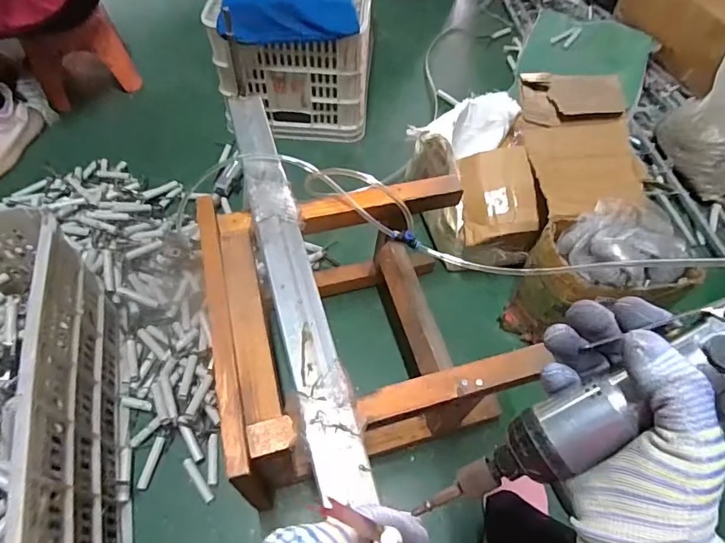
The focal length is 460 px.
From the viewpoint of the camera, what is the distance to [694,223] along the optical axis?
3.380 feet

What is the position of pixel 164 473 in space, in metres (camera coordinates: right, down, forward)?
(-0.315, 0.322, 0.735)

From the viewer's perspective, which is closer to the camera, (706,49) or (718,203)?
(718,203)

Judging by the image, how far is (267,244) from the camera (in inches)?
24.10

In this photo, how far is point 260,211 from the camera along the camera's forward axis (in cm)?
64.6

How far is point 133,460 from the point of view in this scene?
2.419 ft

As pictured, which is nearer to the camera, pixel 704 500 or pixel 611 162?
pixel 704 500

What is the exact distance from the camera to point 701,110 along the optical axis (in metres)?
1.022

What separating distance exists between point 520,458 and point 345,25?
887mm

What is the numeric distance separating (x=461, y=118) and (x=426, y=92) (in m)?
0.441

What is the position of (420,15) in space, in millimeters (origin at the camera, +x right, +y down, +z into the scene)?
(195, -859, 1550)

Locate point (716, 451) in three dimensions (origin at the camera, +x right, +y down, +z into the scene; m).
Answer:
(0.161, 0.082, 0.210)

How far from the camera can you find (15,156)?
115.4 centimetres

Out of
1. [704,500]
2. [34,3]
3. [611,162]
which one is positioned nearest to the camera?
[704,500]

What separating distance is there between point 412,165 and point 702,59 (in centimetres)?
85.8

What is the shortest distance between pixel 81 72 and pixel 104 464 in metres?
1.043

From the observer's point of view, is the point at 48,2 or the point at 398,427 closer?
the point at 398,427

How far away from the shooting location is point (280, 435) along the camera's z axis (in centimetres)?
52.8

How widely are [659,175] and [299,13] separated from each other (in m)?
0.914

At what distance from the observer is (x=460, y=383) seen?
565mm

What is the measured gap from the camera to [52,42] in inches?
47.31

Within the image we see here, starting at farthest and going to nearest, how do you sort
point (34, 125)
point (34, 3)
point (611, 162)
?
point (34, 125)
point (34, 3)
point (611, 162)

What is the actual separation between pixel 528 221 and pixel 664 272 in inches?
9.12
